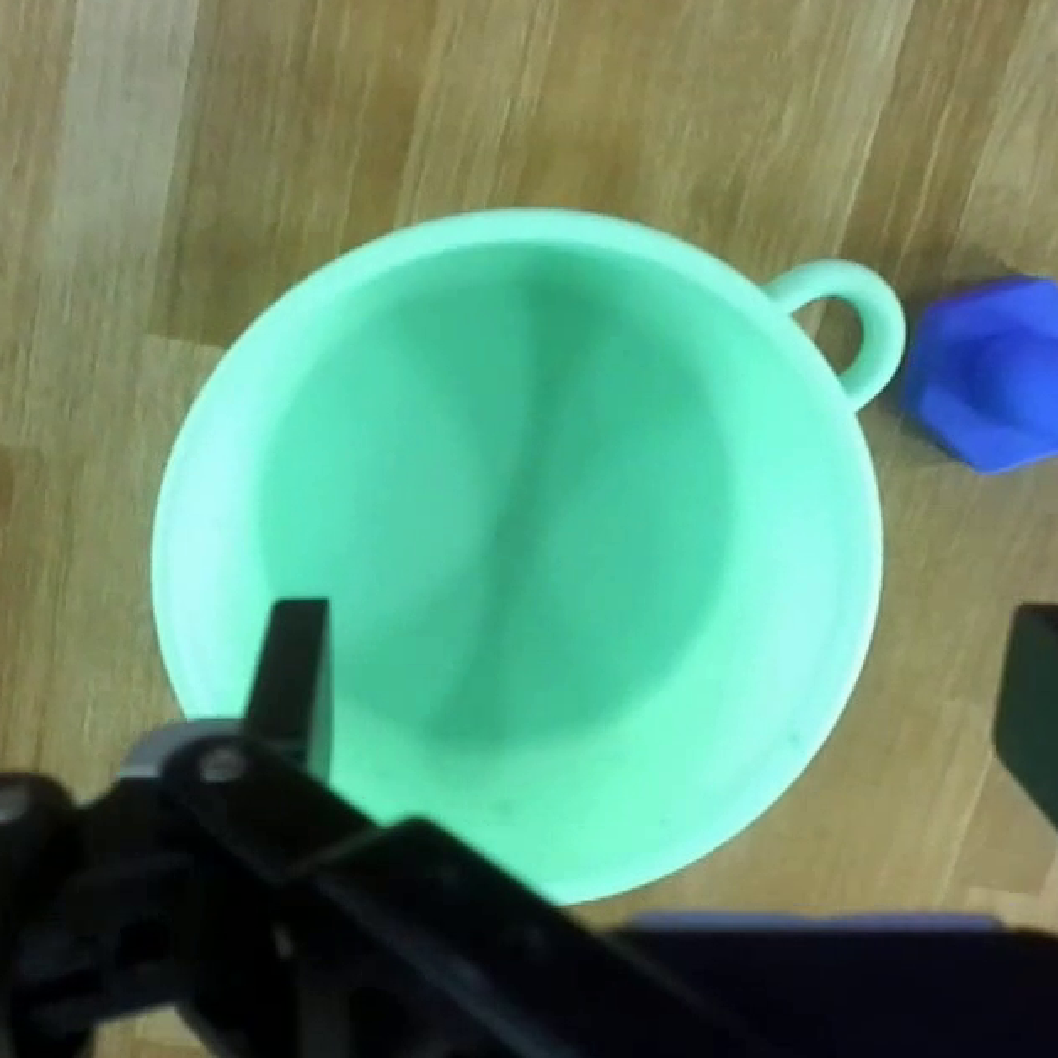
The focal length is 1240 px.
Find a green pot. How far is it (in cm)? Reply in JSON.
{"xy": [521, 448], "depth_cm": 31.4}
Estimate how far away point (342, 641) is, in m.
0.33
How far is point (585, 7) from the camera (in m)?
0.29
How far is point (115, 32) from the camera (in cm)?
28.4
